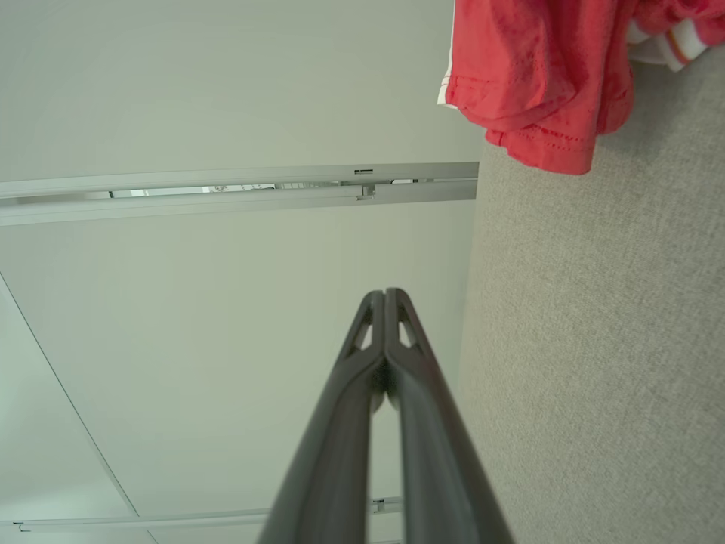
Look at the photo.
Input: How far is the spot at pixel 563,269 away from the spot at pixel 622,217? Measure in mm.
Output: around 58 millimetres
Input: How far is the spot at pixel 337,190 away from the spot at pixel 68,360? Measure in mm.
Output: around 685 millimetres
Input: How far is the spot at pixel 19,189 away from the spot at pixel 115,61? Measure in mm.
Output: around 281 millimetres
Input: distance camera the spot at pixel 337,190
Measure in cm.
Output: around 68.2 centimetres
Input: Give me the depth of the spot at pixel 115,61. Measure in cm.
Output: around 57.6 centimetres
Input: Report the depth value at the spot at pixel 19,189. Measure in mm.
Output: around 635 millimetres
